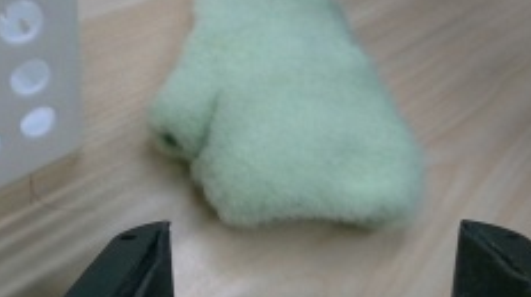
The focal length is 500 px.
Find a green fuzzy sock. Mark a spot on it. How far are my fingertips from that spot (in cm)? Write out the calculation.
Where the fingertips would meet: pixel (319, 252), depth ~ 11.4 cm
Green fuzzy sock: pixel (271, 110), depth ~ 14.4 cm
Ahead = object depth - fingertip depth = 14.4 - 11.4 = 3.0 cm
Right of the fingertips ~ -1.1 cm
Down from the fingertips ~ -3.9 cm
Straight-line distance = sqrt(ahead**2 + right**2 + down**2) = sqrt(3.0**2 + (-1.1)**2 + (-3.9)**2) = 5.0 cm
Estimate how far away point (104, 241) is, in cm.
13.6
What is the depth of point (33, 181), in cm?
14.0
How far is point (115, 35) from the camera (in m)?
0.18
